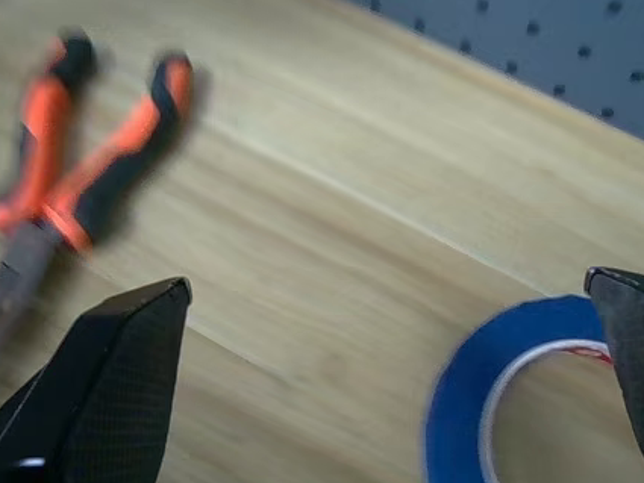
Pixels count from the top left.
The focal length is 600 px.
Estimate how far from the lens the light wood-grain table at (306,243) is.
223 mm
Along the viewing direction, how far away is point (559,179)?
249 mm
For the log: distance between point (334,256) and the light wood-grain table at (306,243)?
11 mm
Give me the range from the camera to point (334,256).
222 mm
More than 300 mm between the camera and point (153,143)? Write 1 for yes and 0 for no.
0
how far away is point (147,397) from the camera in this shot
84 mm
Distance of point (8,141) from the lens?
228 mm
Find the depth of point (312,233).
225 mm
